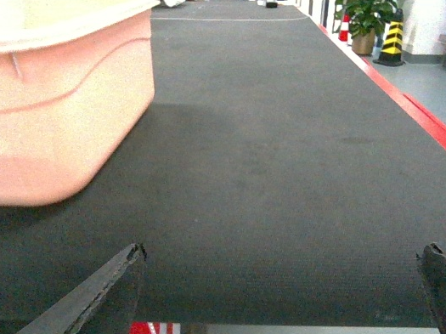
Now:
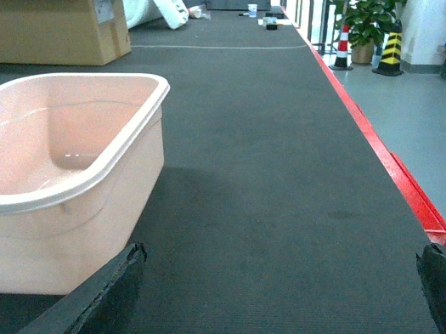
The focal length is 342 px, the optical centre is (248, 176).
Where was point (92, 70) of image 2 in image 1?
hidden
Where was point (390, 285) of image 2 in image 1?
[414, 200]
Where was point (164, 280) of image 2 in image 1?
[148, 197]
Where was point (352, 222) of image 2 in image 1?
[366, 147]
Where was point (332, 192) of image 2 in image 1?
[341, 124]
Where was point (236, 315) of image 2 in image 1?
[233, 228]
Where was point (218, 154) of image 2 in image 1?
[214, 95]
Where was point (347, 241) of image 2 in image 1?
[360, 163]
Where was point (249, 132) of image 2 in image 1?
[248, 79]
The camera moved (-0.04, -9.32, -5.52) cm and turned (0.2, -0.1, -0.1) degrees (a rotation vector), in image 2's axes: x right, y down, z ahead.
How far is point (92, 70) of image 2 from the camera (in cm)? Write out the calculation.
In image 1: hidden, so can't triangulate
Depth by eye ≈ 113.8 cm
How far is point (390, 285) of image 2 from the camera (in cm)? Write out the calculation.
In image 1: (414, 200)
Lens distortion: small
Corrected for the turn = (414, 200) rotated by (-0.2, 0.1, 0.1) degrees = (415, 202)
Shift in y = 202 - 285 = -83 px
Pixels from centre = 202 - 176 = 26 px
Depth = (focal length * move down - pixels from centre * move ahead) / shift = (342 * (-9.32) - 26 * (-5.52)) / (-83) = (-3187.44 - (-143.52)) / (-83) = -3043.92 / (-83) = 36.7 cm
